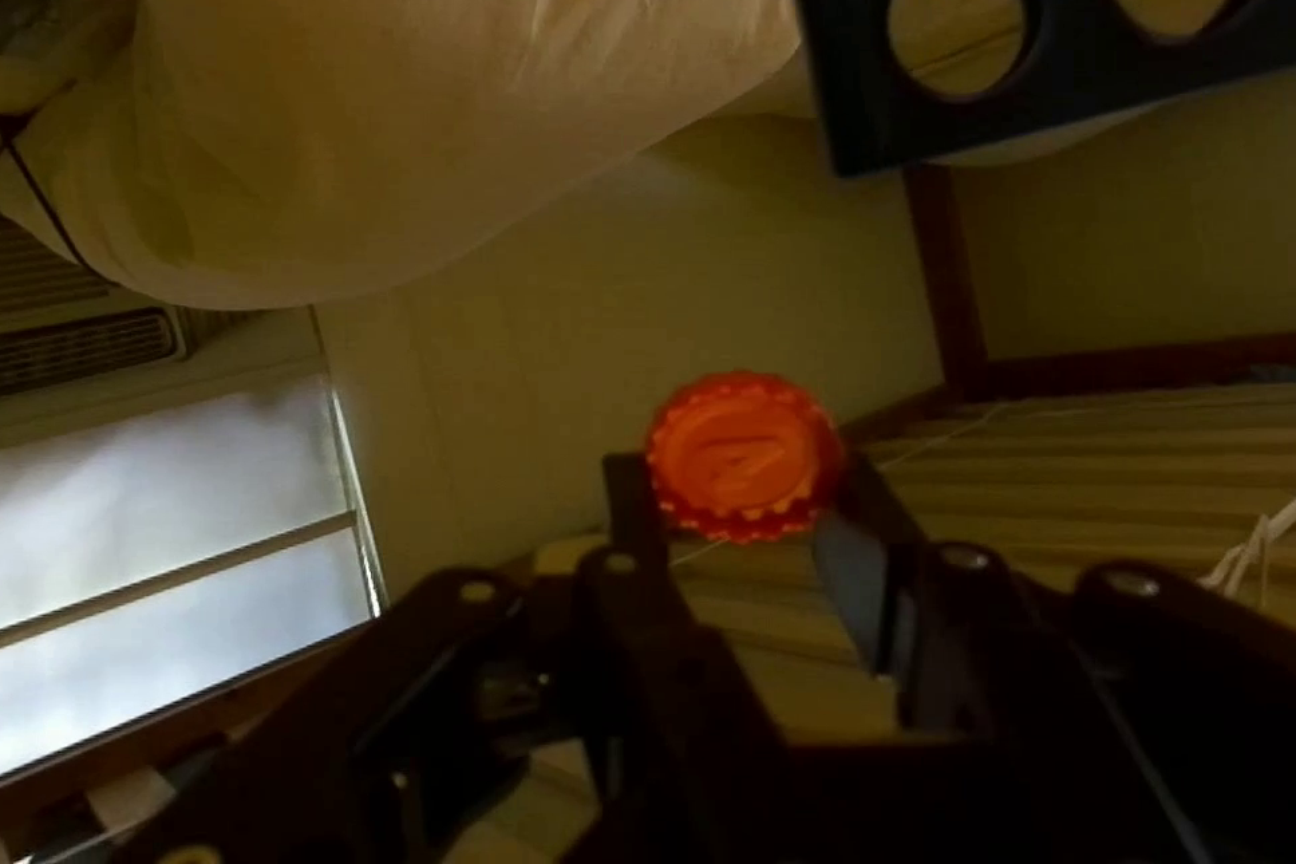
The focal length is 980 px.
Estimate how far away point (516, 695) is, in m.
0.12
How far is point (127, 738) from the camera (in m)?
1.10
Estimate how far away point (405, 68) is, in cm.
43.4
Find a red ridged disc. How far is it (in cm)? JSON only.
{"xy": [741, 454], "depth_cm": 14.5}
